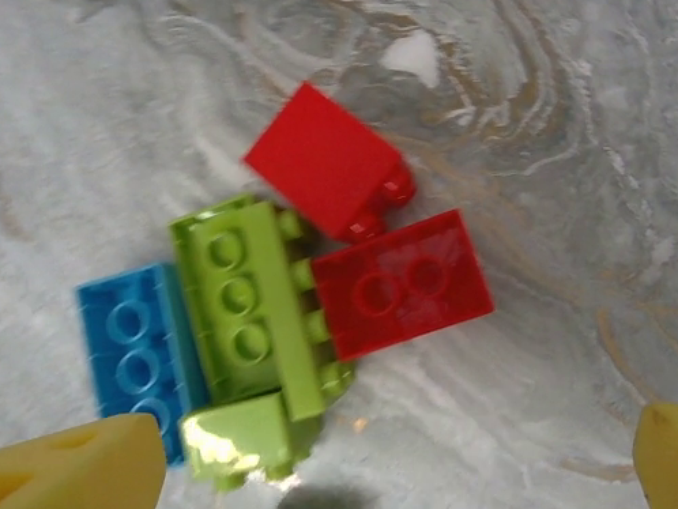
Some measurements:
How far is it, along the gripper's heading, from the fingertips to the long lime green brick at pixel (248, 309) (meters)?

0.078 meters along the approach axis.

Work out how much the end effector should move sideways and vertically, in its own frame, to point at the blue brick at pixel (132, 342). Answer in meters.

Move 0.086 meters left and 0.034 meters down.

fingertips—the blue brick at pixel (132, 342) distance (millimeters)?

I estimate 118 millimeters.

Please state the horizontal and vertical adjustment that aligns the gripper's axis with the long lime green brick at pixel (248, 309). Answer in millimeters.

Move 48 millimeters left and 25 millimeters down.

